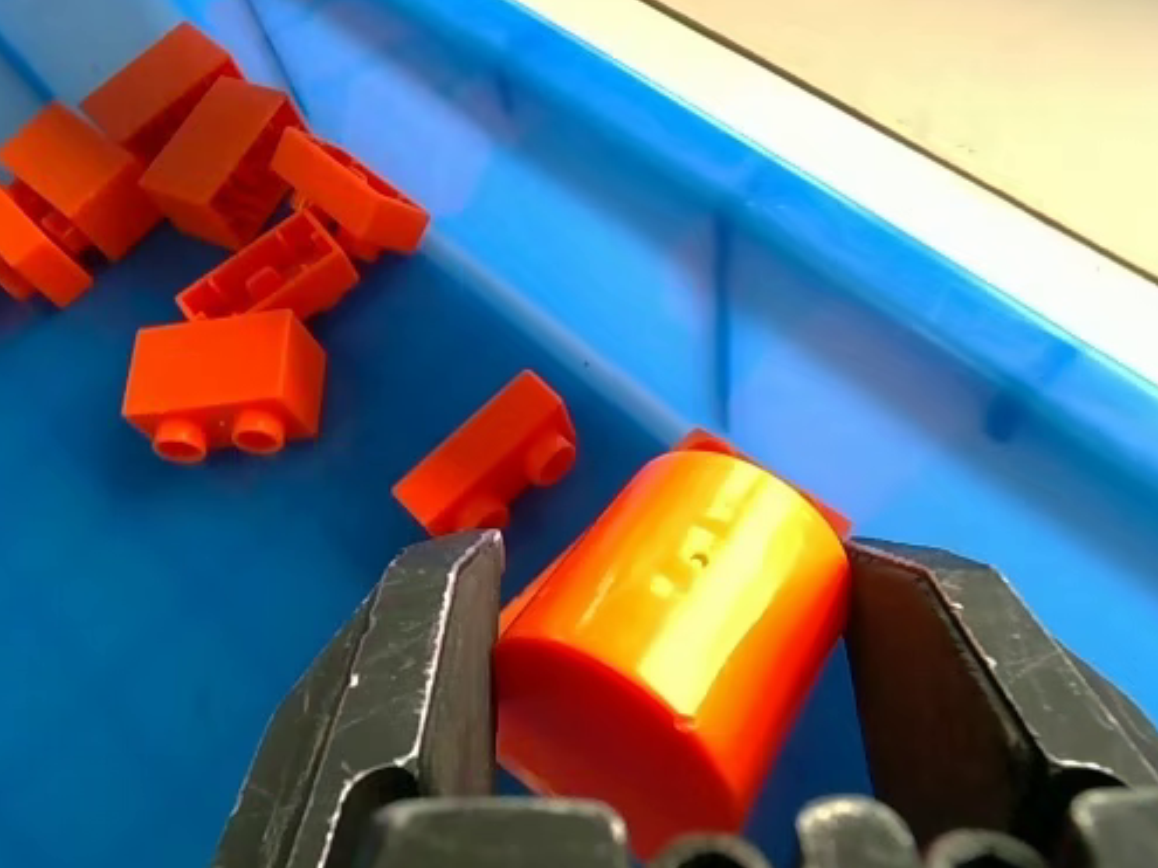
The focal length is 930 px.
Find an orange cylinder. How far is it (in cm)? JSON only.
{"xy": [672, 628], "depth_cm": 8.8}
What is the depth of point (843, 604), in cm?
10.3
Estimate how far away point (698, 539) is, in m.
0.095
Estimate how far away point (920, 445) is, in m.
0.141
